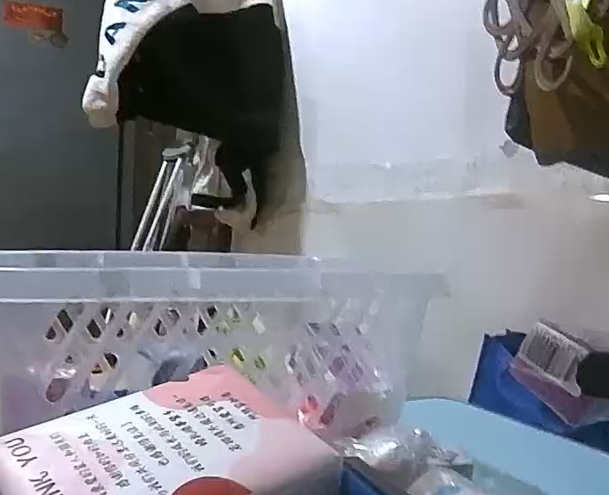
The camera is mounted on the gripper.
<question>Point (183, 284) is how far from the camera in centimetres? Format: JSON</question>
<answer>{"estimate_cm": 29}</answer>
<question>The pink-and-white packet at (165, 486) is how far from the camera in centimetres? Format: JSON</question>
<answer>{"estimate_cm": 12}</answer>
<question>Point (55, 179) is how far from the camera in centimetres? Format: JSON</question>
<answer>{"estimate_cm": 272}</answer>
